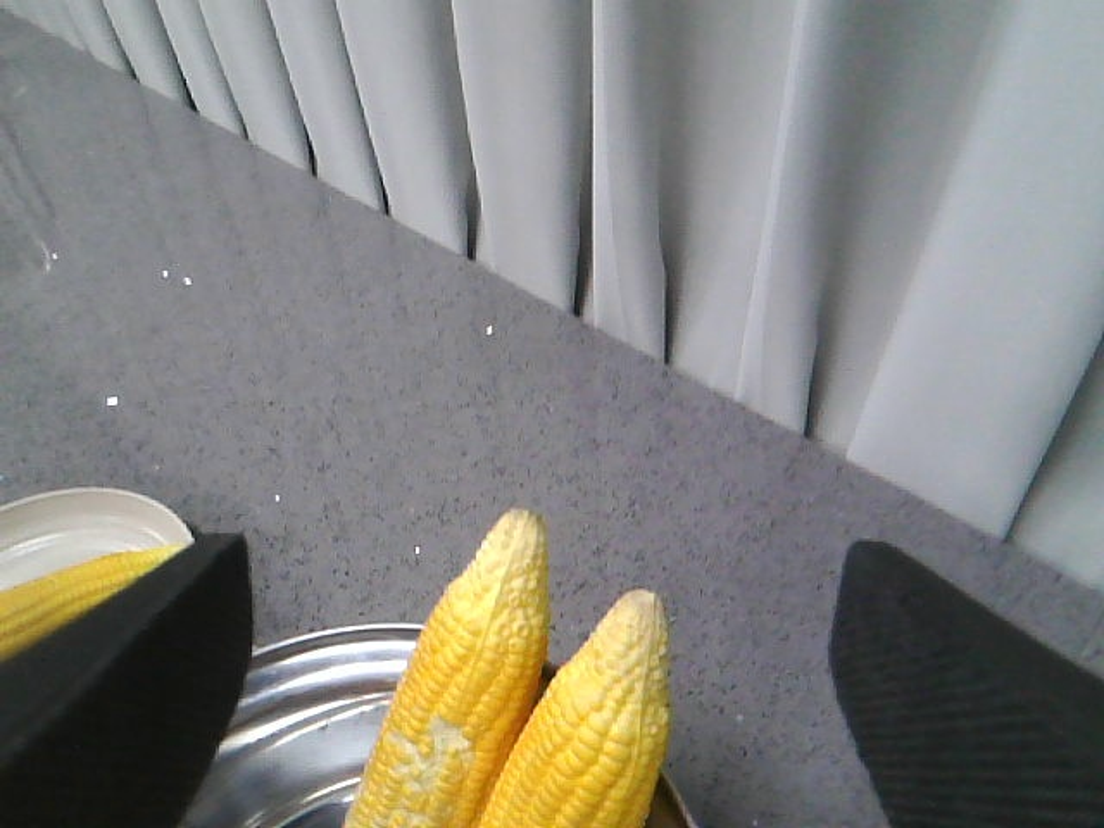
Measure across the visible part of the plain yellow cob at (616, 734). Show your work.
True span ≈ 3.8 cm
Opposite edges: (542, 699), (662, 756)
Span in the image = √((662 − 542)² + (756 − 699)²) = 133 px
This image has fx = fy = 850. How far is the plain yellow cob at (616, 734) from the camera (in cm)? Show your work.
Depth = focal length × true span ÷ span in the image = 850 × 3.8 ÷ 133 = 24.3 cm
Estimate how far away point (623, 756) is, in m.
0.240
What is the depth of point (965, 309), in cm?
42.6
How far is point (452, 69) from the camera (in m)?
0.648
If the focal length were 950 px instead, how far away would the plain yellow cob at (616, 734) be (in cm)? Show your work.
Depth = focal length × true span ÷ span in the image = 950 × 3.8 ÷ 133 = 27.1 cm
